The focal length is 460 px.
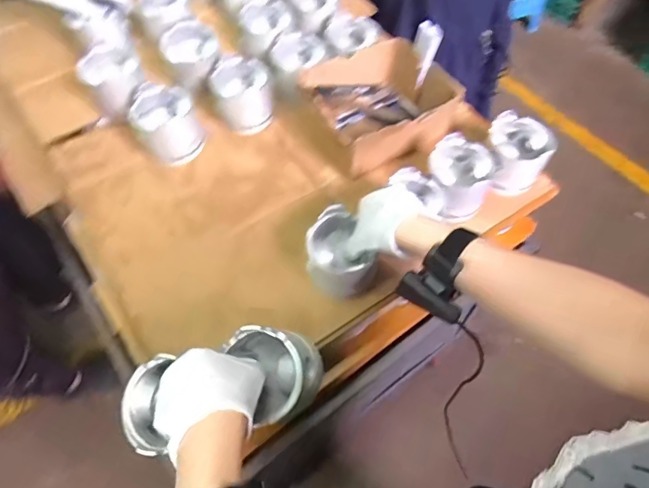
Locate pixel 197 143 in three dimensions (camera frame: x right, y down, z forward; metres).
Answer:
(-0.195, -0.153, 0.709)

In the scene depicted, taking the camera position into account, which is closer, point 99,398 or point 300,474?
point 300,474

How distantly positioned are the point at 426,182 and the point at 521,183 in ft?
0.532

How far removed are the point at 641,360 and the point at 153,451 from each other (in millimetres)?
421

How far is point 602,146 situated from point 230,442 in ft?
6.583

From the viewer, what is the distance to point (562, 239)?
170.2 centimetres

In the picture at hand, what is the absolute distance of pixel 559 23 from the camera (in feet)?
6.958

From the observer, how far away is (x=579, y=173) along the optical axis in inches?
67.38

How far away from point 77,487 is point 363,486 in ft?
2.744

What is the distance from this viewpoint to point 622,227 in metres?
1.675

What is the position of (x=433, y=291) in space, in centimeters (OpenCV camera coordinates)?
(11.2, 4.8, 47.2)

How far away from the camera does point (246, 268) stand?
2.024ft

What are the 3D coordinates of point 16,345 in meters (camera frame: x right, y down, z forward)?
(-0.628, 0.207, 0.954)

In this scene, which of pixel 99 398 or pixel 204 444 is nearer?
pixel 204 444

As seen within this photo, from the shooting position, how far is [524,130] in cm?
68.8

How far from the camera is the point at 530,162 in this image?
641mm

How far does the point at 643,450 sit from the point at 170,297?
489mm

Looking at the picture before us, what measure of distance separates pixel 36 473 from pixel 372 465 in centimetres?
94.4

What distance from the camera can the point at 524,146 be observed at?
0.693m

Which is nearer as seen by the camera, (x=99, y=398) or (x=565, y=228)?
(x=99, y=398)

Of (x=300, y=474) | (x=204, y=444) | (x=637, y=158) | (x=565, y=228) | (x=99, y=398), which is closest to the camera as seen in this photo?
(x=204, y=444)

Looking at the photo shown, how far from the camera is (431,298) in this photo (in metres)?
0.477

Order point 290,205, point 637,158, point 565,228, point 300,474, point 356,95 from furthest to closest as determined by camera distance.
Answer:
point 637,158, point 565,228, point 300,474, point 356,95, point 290,205
